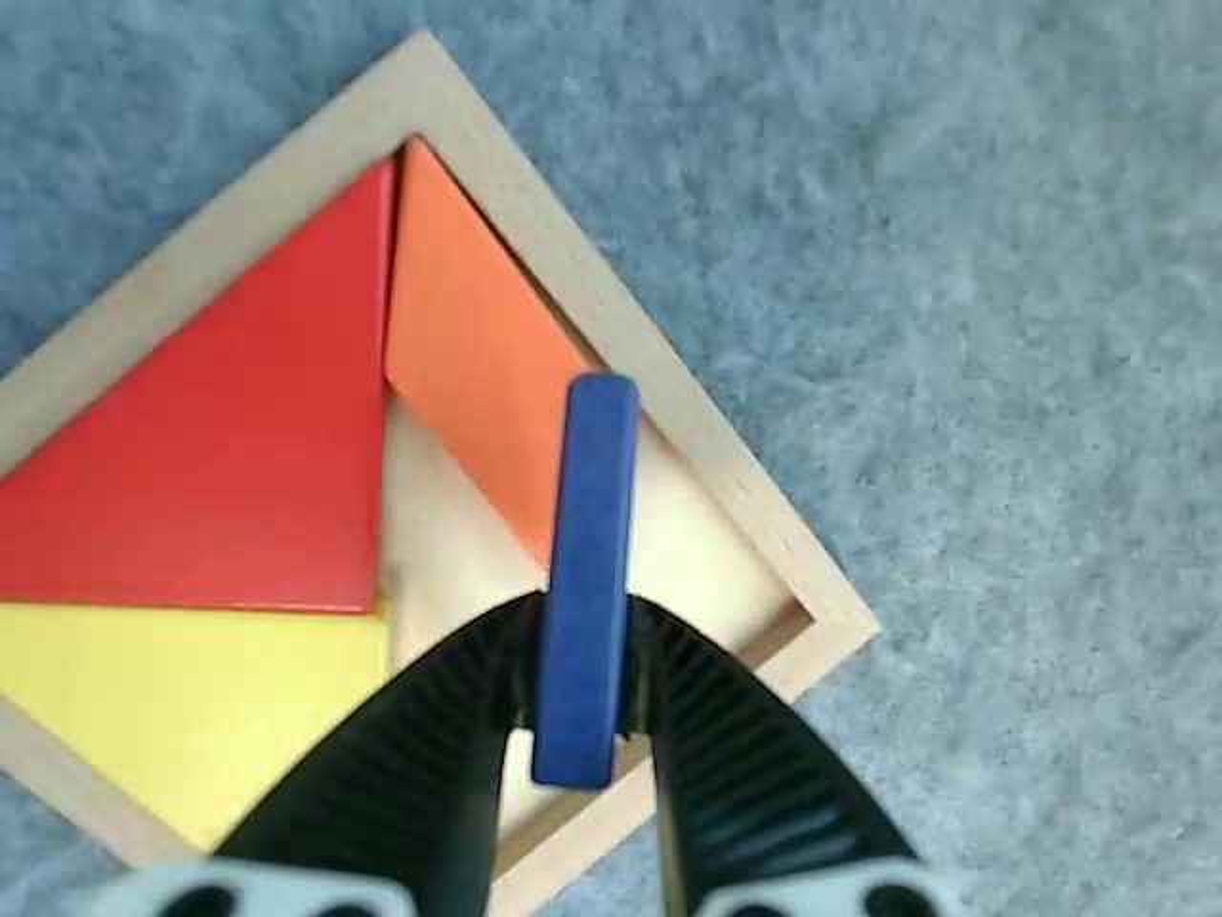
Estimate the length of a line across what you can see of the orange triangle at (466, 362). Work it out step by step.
Physical span ≈ 2.6 cm
Edge pixels: (409, 408), (545, 300)
Apparent span = √((545 - 409)² + (408 - 300)²) = 174 px
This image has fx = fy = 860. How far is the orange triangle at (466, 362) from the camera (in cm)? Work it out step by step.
Distance = focal length · physical span / apparent span = 860 · 2.6 / 174 = 12.9 cm
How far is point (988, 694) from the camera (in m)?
0.17
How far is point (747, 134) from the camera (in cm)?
13.8
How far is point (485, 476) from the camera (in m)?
0.14
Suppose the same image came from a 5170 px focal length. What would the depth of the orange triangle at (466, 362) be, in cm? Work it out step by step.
Distance = focal length · physical span / apparent span = 5170 · 2.6 / 174 = 77.3 cm
